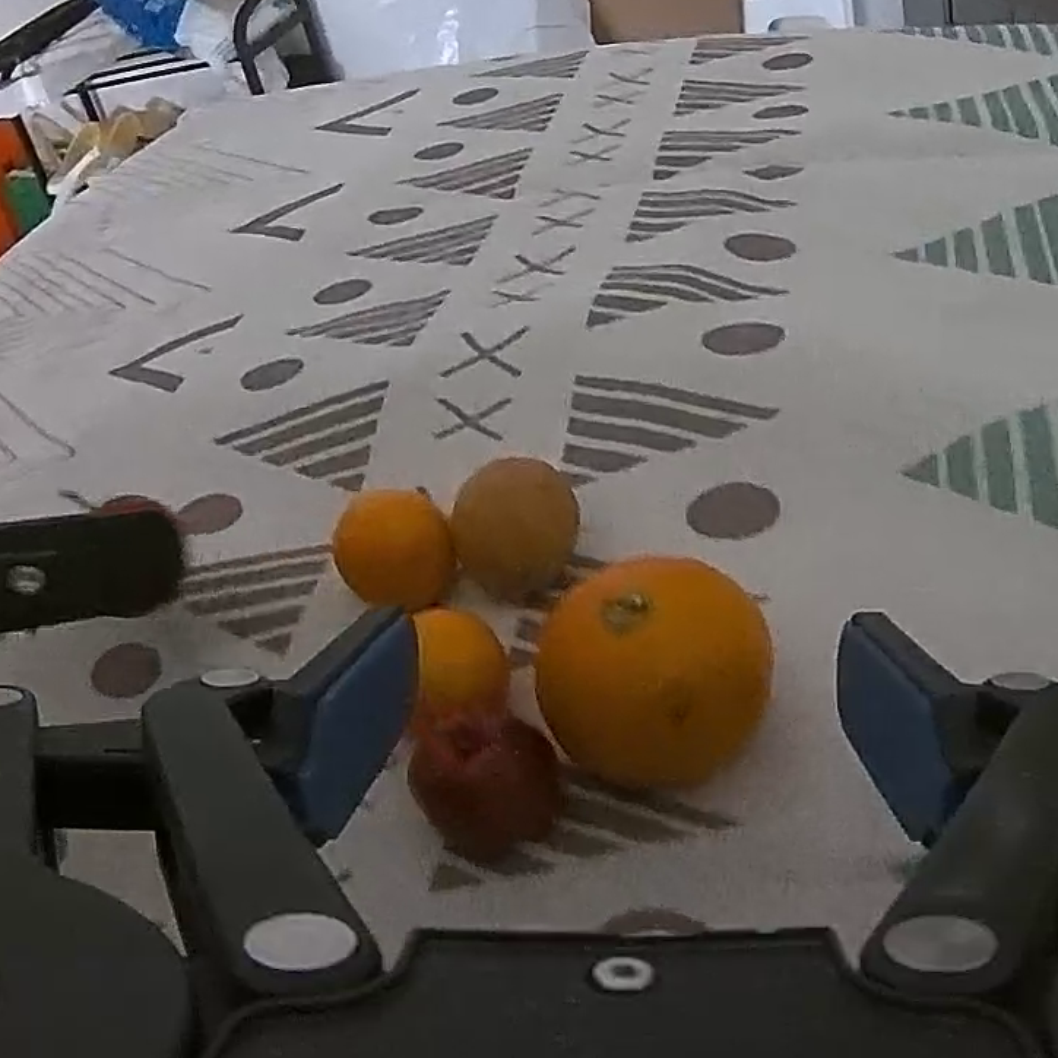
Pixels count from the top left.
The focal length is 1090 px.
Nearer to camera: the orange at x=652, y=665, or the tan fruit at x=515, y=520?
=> The orange
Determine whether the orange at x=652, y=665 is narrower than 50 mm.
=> Yes
